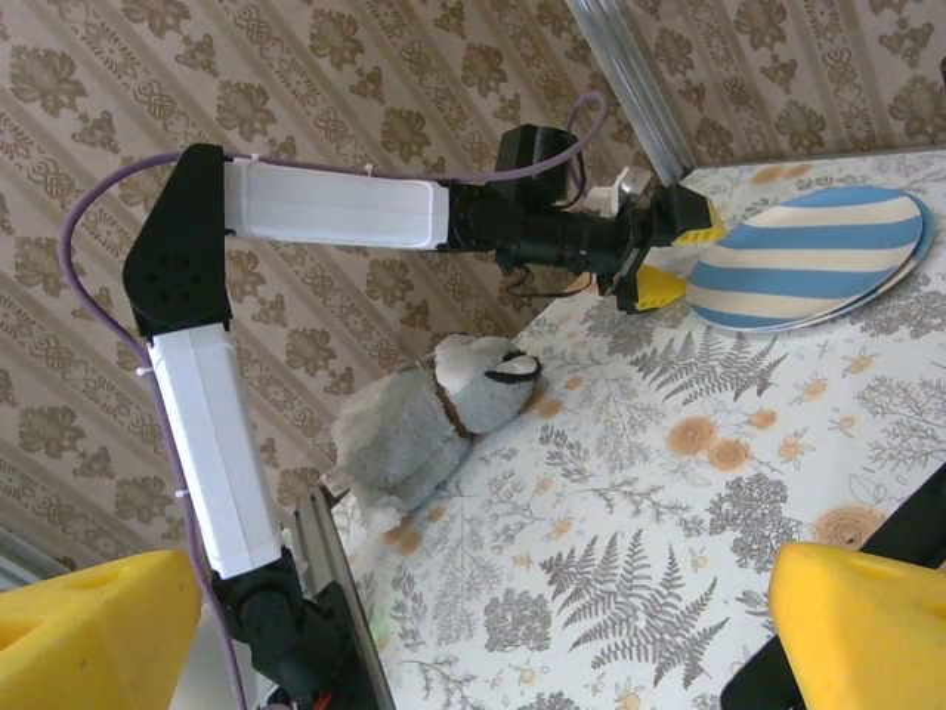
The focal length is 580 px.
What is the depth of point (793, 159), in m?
0.723
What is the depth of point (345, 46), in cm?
70.4
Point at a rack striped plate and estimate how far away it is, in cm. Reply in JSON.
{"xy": [806, 258], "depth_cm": 53.4}
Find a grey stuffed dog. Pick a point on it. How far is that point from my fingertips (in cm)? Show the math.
Where the fingertips would meet: at (484, 574), depth ≈ 9.3 cm
Grey stuffed dog: at (405, 429), depth ≈ 59.8 cm
Forward = object depth - fingertip depth = 59.8 - 9.3 = 50.5 cm
Right of the fingertips ≈ -7.5 cm
Down from the fingertips ≈ 4.2 cm
Total distance = √(forward² + right² + down²) = √(50.5² + (-7.5)² + 4.2²) = 51.2 cm
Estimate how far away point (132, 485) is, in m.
0.724
